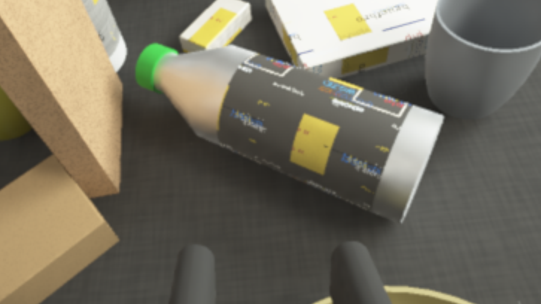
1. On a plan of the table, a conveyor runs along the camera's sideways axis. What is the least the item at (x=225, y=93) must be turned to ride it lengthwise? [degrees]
28 degrees
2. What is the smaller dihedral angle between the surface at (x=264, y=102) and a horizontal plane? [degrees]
25 degrees
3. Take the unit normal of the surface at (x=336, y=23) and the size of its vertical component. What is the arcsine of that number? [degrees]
90 degrees
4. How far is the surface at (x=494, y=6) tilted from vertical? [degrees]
2 degrees
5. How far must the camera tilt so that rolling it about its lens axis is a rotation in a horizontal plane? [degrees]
33 degrees
